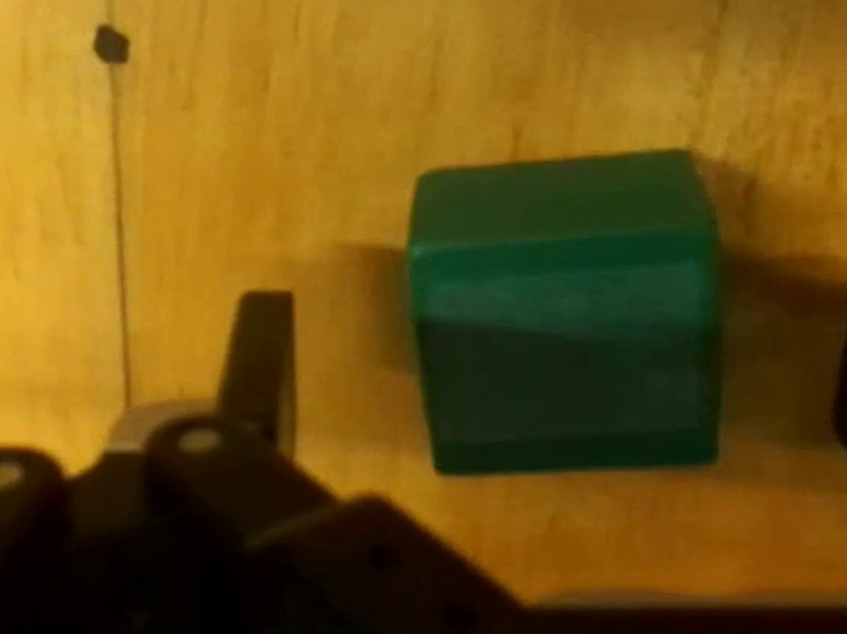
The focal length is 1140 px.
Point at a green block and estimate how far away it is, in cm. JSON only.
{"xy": [562, 249], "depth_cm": 14.6}
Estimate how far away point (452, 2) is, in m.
0.163
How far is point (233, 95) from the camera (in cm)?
17.3
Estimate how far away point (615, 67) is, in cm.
16.5
